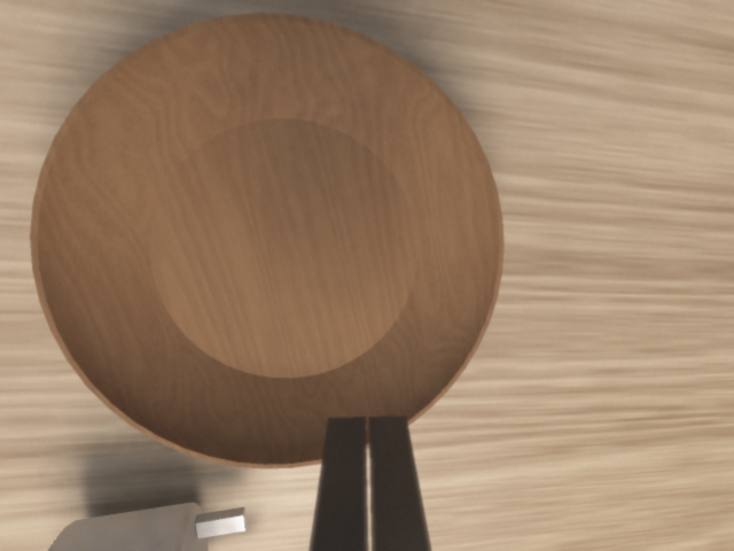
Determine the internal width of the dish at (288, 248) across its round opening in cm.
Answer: ~13 centimetres.
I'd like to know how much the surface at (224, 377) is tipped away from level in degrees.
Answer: ~35°.
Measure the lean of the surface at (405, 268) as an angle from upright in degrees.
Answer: ~90°.
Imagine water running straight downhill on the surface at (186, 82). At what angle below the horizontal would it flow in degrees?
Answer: ~41°.
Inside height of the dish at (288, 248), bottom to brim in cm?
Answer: ~2 centimetres.
